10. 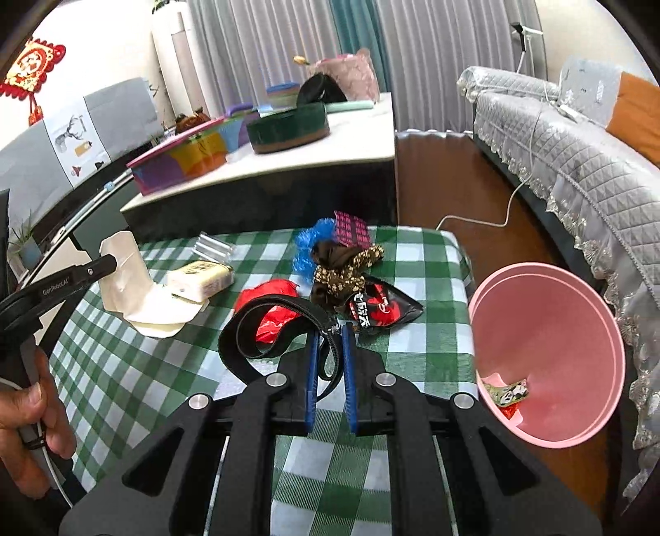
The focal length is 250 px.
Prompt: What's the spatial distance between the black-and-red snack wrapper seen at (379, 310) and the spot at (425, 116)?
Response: 2.056 m

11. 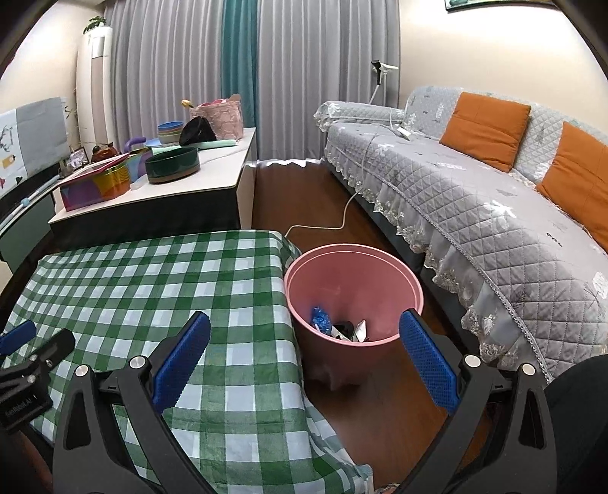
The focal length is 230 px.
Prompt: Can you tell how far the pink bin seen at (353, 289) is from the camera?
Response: 0.536 m

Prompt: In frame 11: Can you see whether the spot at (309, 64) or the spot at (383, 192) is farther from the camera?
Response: The spot at (309, 64)

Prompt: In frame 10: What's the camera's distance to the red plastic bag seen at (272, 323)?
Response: 0.227 m

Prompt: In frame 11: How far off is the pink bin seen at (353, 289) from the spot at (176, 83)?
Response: 2.293 m

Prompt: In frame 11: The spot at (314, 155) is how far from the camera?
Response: 2.177 m

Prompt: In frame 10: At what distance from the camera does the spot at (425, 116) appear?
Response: 1.654 m

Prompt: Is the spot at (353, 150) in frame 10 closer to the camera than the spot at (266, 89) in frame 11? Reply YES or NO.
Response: YES

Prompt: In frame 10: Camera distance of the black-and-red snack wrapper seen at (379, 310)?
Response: 0.214 m

